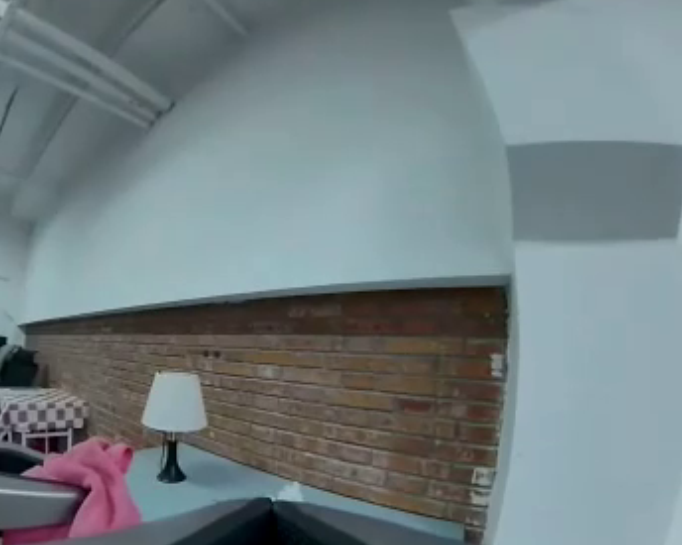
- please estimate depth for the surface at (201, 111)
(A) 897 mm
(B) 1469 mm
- (B) 1469 mm
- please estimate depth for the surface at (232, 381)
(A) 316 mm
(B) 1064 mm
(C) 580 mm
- (B) 1064 mm
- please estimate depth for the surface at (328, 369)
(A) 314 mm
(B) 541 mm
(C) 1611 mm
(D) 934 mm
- (D) 934 mm
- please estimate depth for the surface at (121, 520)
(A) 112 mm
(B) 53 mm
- (A) 112 mm
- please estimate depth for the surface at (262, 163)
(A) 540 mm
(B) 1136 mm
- (B) 1136 mm
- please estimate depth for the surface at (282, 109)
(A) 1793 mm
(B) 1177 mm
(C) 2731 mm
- (B) 1177 mm
